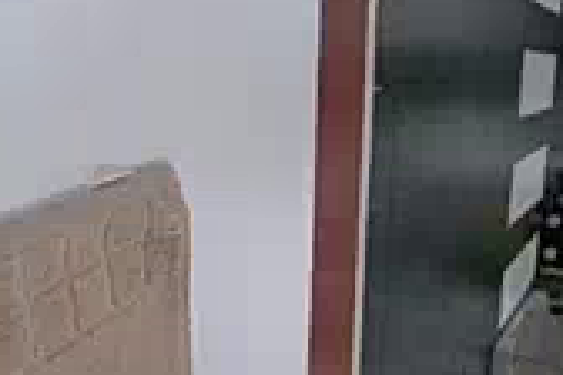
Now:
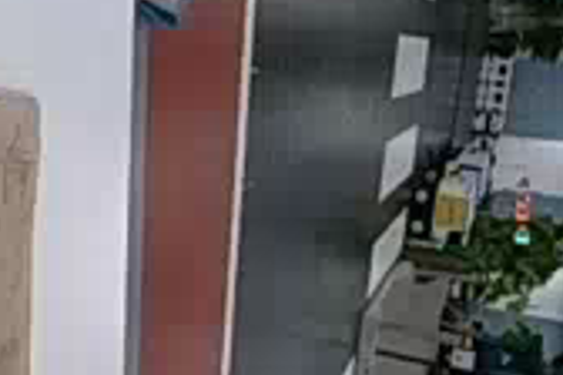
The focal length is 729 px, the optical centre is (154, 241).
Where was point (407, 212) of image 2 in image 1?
[538, 239]
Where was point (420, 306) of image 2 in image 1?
[556, 339]
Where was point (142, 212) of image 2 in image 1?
hidden
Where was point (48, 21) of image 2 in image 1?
out of view
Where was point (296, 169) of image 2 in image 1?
[422, 191]
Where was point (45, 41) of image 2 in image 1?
out of view
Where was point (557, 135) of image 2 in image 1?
out of view
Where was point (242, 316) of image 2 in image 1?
[370, 344]
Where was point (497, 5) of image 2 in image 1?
out of view
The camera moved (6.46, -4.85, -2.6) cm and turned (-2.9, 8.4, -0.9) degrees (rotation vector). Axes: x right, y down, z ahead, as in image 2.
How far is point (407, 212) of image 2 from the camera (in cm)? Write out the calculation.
Same point in image 1: (538, 239)
Lens distortion: small
Without the rotation = (538, 239) rotated by (2.9, -8.4, 0.9) degrees = (411, 208)
Parallax in x = 411 - 407 = 4 px, too small to triangulate
Estimated depth ≈ 835.0 cm
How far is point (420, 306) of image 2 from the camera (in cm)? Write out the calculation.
Same point in image 1: (556, 339)
Lens distortion: small
Without the rotation = (556, 339) rotated by (2.9, -8.4, 0.9) degrees = (423, 302)
Parallax in y = 302 - 306 = -4 px, too small to triangulate
Estimated depth ≈ 926.4 cm
